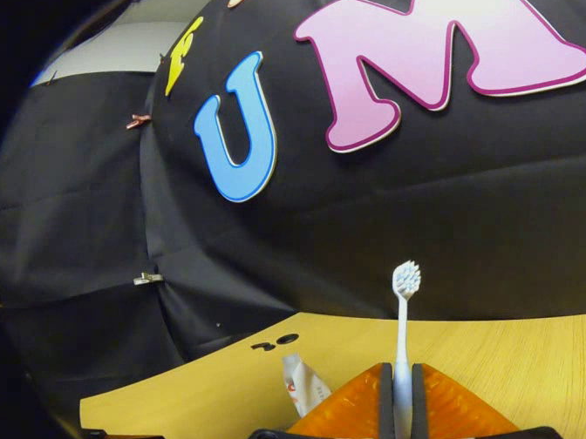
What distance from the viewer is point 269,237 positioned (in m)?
0.601

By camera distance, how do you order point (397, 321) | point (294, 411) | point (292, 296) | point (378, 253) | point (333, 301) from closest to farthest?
point (294, 411) → point (378, 253) → point (397, 321) → point (333, 301) → point (292, 296)

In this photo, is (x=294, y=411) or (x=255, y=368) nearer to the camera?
(x=294, y=411)

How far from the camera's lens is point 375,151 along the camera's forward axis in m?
0.339

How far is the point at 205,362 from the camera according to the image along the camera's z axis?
0.544m

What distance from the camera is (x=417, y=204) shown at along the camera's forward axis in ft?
1.055

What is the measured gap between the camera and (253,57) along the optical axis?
0.486m

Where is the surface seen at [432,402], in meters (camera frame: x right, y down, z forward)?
(0.047, 0.082, 0.077)

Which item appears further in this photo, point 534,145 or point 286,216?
point 286,216

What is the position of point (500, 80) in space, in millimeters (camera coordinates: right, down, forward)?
(192, -174, 196)

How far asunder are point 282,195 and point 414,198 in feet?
0.836

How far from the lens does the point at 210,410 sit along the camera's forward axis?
329 mm

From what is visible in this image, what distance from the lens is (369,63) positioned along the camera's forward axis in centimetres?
30.8

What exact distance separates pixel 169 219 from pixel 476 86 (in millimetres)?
1039

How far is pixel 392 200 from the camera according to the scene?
1.137 ft

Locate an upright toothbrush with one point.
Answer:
(403, 328)

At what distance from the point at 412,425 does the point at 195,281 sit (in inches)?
37.42

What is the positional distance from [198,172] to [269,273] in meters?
0.364
